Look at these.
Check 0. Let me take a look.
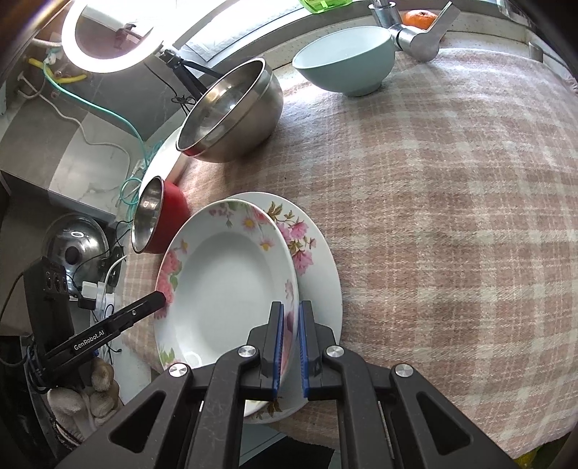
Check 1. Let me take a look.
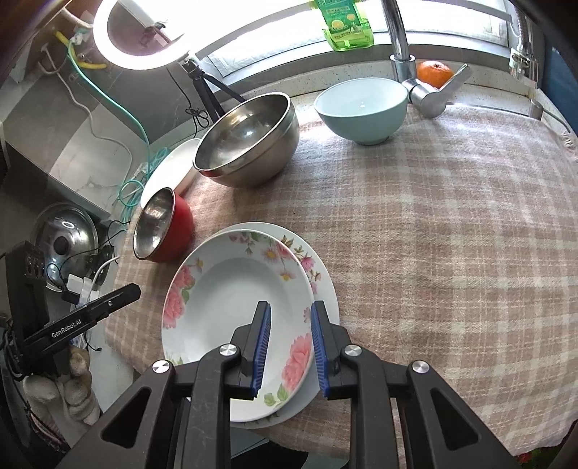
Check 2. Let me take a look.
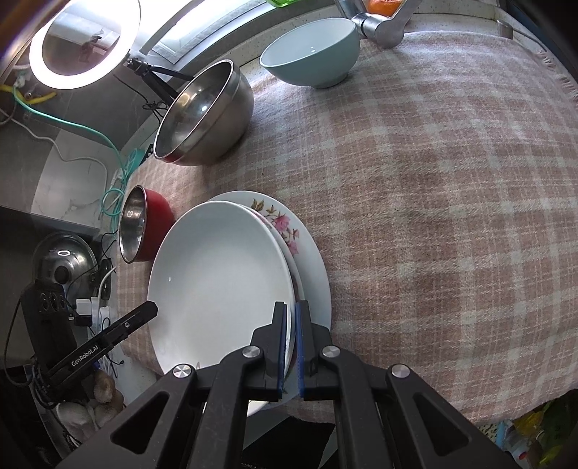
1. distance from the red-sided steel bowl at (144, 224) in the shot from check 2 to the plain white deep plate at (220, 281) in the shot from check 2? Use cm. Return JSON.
{"result_cm": 13.9}
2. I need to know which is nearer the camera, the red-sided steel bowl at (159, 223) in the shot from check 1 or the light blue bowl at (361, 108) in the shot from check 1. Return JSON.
{"result": "light blue bowl"}
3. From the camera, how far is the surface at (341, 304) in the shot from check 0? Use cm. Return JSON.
{"result_cm": 12.8}
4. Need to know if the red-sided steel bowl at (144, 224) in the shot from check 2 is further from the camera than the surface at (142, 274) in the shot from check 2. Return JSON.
{"result": false}
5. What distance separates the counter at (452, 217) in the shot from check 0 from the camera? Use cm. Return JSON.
{"result_cm": 12.5}
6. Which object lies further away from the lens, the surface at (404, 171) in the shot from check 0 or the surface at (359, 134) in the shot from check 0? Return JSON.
{"result": "surface at (359, 134) in the shot from check 0"}
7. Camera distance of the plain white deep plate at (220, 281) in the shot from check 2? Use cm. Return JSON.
{"result_cm": 18.7}
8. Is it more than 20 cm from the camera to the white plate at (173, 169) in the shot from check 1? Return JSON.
{"result": true}
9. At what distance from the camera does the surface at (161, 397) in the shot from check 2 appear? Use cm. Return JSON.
{"result_cm": 5.2}
